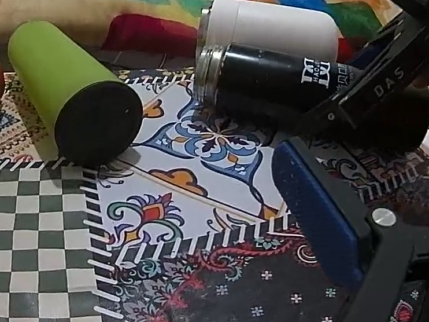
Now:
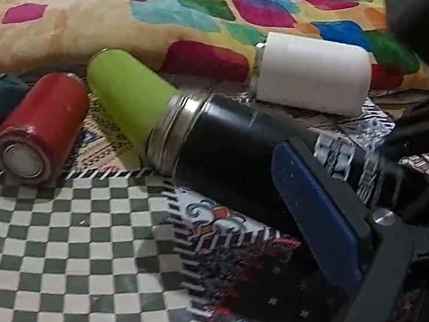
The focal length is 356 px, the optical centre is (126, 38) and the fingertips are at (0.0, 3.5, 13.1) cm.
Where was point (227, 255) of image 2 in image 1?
[156, 270]
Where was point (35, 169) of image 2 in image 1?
out of view
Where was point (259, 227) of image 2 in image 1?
[201, 232]
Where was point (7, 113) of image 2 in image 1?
out of view
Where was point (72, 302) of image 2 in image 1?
out of view
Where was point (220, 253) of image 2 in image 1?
[147, 268]
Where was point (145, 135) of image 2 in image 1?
[55, 119]
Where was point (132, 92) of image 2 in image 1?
[47, 68]
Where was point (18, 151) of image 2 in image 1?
out of view
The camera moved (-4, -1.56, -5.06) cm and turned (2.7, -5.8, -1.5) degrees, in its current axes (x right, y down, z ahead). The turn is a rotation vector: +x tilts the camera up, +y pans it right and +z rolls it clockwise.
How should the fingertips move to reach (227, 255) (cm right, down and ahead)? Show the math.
Match in image 1: (156, 270)
Lens distortion: too large to triangulate
Estimated depth ≈ 20.1 cm
Right of the camera ≈ 6.8 cm
Down from the camera ≈ 14.6 cm
Offset = (right, down, depth) − fingertips = (6.8, 14.6, 20.1) − (0.0, 3.5, 13.1) = (6.8, 11.1, 7.0) cm
Between the fingers? no
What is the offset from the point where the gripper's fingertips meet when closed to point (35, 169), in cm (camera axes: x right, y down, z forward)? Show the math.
Match in image 1: out of view, so can't triangulate
Estimated depth ≈ 25.8 cm
Right of the camera ≈ -7.1 cm
Down from the camera ≈ 10.2 cm
Offset = (right, down, depth) − fingertips = (-7.1, 10.2, 25.8) − (0.0, 3.5, 13.1) = (-7.1, 6.7, 12.7) cm
Between the fingers? no
